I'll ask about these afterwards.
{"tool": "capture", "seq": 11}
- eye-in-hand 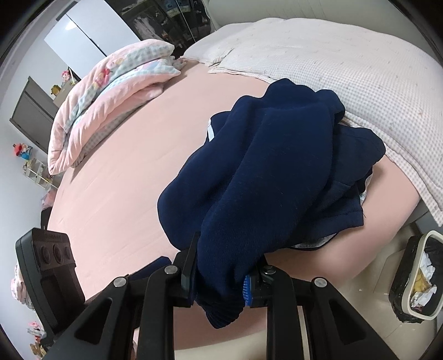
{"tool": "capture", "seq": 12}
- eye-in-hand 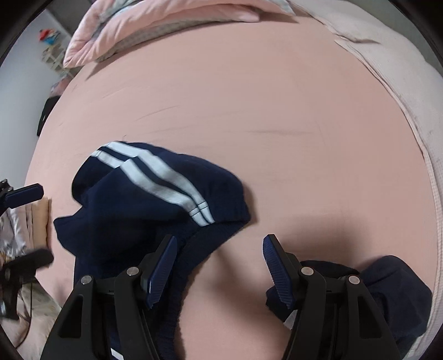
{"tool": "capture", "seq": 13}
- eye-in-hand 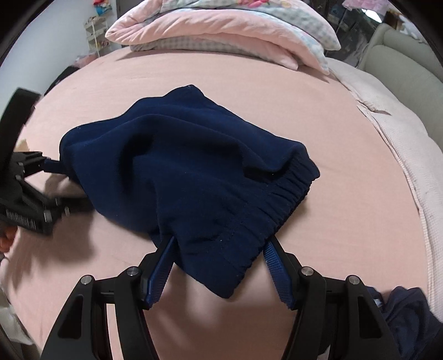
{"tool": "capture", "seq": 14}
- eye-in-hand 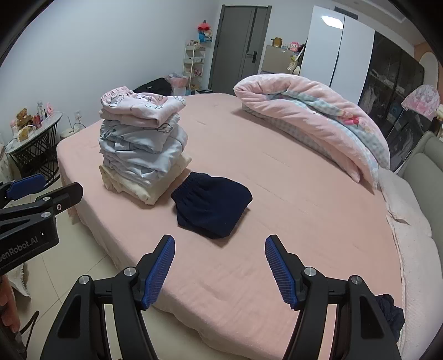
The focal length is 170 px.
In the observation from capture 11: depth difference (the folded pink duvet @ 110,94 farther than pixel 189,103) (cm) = 10.6
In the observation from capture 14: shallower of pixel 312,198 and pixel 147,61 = pixel 312,198
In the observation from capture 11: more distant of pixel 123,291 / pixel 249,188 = pixel 249,188
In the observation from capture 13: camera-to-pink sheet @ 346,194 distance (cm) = 16.2
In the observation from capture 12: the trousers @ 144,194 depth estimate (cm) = 15.1
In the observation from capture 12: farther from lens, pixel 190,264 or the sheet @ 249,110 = sheet @ 249,110
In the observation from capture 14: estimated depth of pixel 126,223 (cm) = 31.8
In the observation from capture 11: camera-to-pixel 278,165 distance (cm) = 9.8
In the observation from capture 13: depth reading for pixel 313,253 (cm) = 12.7
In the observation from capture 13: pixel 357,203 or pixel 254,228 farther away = pixel 357,203
